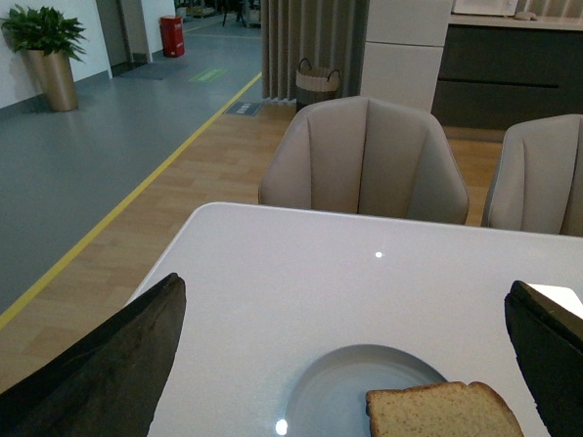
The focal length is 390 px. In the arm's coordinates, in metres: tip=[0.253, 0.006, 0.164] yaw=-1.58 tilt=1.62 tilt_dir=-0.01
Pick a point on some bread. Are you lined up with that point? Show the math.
Bread: at (455, 408)
Going straight down, the gripper lands: below the picture
Offset right in the picture ≈ 0.151 m
Offset up in the picture ≈ 0.176 m
Picture right, in the arm's axes = (cos(yaw), sin(yaw)) = (cos(-1.58), sin(-1.58)) = (-0.009, -1.000)
Picture up, in the arm's axes = (-sin(yaw), cos(yaw)) = (1.000, -0.009)
Move = offset right * picture right + offset up * picture up = 0.151 * (-0.009, -1.000) + 0.176 * (1.000, -0.009) = (0.175, -0.153) m
Goal = tip + move = (0.253, 0.006) + (0.175, -0.153) = (0.428, -0.147) m
Distance to move = sqrt(0.175^2 + (-0.153)^2) = 0.232 m
Lined up (within 0.02 m)? 0.232 >= 0.02, so no
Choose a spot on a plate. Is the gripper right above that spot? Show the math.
Plate: at (326, 405)
Going straight down, the gripper lands: below the picture
Offset right in the picture ≈ 0.023 m
Offset up in the picture ≈ 0.204 m
Picture right, in the arm's axes = (cos(yaw), sin(yaw)) = (cos(-1.58), sin(-1.58)) = (-0.009, -1.000)
Picture up, in the arm's axes = (-sin(yaw), cos(yaw)) = (1.000, -0.009)
Move = offset right * picture right + offset up * picture up = 0.023 * (-0.009, -1.000) + 0.204 * (1.000, -0.009) = (0.204, -0.025) m
Goal = tip + move = (0.253, 0.006) + (0.204, -0.025) = (0.457, -0.019) m
Distance to move = sqrt(0.204^2 + (-0.025)^2) = 0.206 m
Lined up (within 0.02 m)? 0.206 >= 0.02, so no
